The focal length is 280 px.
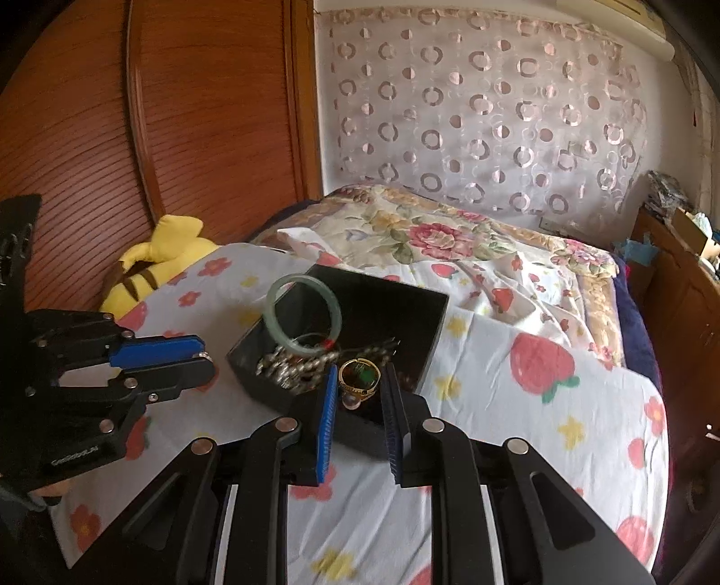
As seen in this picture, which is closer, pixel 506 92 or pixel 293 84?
pixel 293 84

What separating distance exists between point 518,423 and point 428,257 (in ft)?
2.441

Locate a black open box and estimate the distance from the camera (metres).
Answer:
(427,324), 0.224 metres

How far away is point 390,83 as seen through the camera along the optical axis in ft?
4.815

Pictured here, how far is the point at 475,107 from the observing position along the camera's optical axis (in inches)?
52.67

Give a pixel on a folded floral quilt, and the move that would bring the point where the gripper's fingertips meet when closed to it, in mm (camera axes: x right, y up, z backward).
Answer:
(450, 234), offset (352, 303, -882)

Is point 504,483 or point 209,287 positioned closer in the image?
point 504,483

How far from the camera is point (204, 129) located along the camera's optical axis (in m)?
0.682

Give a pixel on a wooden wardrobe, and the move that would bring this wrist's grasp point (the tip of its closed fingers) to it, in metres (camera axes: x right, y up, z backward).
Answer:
(158, 112), offset (-0.590, 0.596, -0.372)

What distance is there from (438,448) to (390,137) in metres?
2.092

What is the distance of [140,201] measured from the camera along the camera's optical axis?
1.977 feet

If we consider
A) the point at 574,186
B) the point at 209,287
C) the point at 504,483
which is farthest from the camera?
the point at 574,186

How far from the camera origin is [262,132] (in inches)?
35.75

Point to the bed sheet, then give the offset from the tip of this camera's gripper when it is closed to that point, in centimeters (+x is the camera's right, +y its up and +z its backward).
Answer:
(518, 404), offset (13.4, -4.9, -6.7)

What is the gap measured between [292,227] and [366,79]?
1.453 metres

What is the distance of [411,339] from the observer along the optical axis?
0.239 metres

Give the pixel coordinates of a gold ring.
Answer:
(359,377)

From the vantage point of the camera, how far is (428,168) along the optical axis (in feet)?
5.799

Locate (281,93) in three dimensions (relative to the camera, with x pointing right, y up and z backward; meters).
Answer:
(-0.328, 0.887, -0.889)

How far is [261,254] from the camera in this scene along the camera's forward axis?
0.395 m

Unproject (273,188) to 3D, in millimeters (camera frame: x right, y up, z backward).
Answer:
(-369, 495, -1087)

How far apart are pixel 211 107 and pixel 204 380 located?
38.24 inches

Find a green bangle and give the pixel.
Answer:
(301,315)
